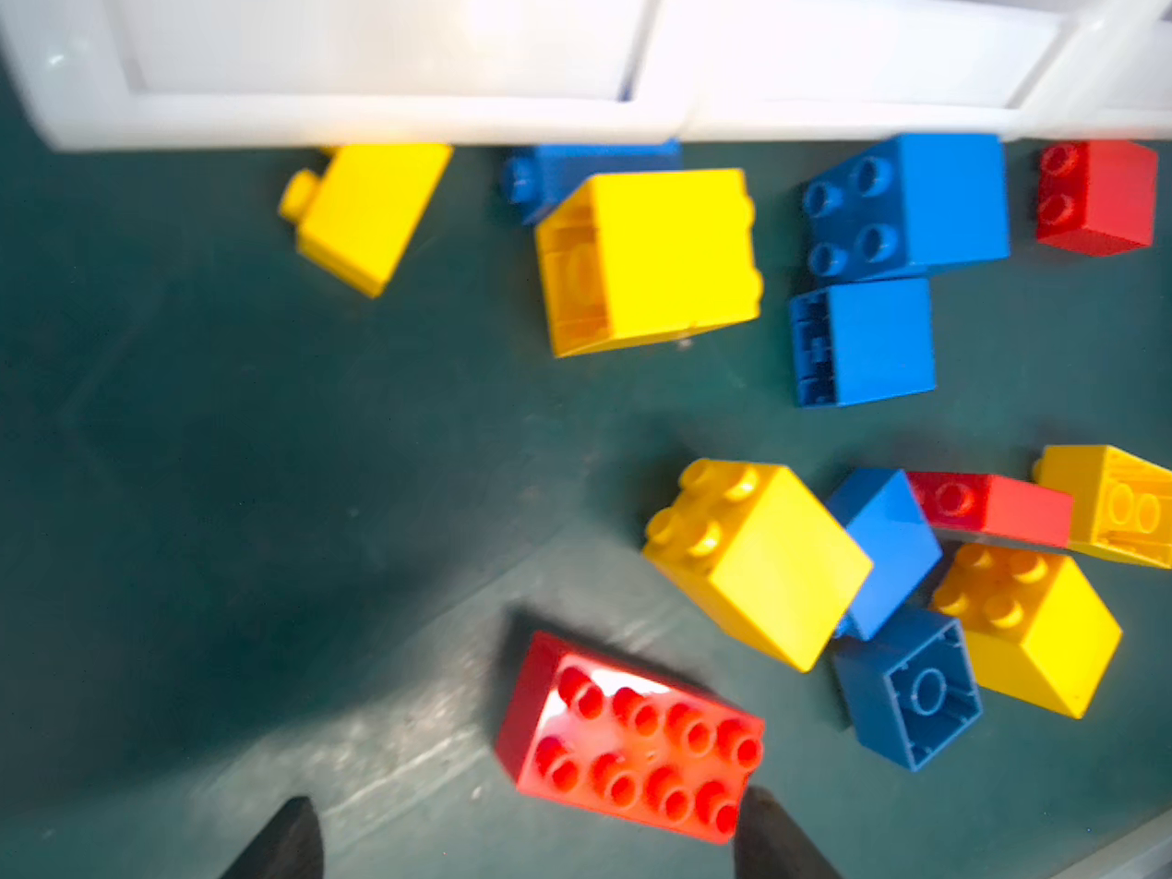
(1) If the photo were mistakenly rotated 180 degrees and then flipped left-to-right, which side of centre would the blue brick near column 908, row 685 be on, right or left?
Solution: right
(2) After the wrist spins the camera 180 degrees about its viewing axis, where does the blue lego near column 908, row 211 appear, right or left?
Solution: left
(3) If the yellow brick near column 1044, row 634 were in the middle of the frame, which direction, right or left, would the camera turn to put the yellow lego near column 748, row 542 there instead?
Solution: left
